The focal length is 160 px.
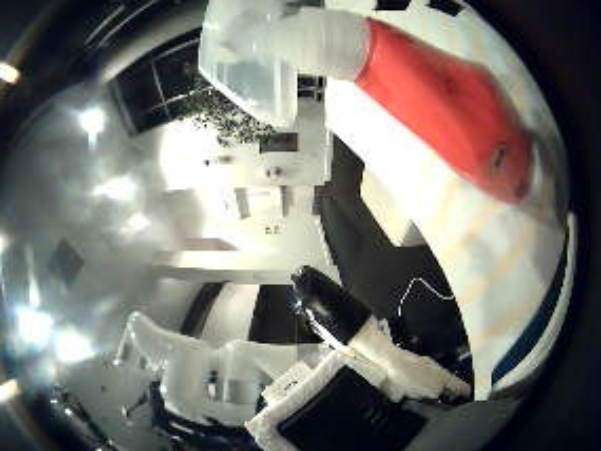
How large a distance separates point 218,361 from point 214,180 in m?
3.140

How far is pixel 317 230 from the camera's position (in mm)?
3510

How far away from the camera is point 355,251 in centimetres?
193.6

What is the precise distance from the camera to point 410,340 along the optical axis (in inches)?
8.30

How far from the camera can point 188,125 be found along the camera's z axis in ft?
6.865

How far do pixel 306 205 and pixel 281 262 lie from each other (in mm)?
1334

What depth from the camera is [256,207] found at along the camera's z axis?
332.5 cm

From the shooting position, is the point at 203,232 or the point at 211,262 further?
the point at 203,232

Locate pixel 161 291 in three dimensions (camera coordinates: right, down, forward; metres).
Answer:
(-3.151, 1.520, 2.657)

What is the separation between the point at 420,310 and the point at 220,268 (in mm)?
2909

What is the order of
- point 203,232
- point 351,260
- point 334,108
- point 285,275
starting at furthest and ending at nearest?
point 203,232, point 285,275, point 351,260, point 334,108

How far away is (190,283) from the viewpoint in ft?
12.115

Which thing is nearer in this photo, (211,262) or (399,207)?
(399,207)

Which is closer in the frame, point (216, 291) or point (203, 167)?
point (203, 167)

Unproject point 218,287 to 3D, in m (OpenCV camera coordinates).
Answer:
(-2.323, 1.781, 4.018)

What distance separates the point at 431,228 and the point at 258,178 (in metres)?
2.925

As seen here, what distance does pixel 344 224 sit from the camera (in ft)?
7.453

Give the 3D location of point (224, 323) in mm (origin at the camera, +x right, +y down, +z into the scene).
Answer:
(-1712, 2265, 3050)

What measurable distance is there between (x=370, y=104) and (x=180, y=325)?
5.074 metres

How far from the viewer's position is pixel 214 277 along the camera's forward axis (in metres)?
2.729

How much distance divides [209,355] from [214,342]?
3813mm

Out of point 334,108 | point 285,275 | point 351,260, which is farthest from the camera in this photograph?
point 285,275

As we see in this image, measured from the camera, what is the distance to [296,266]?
2.736 m
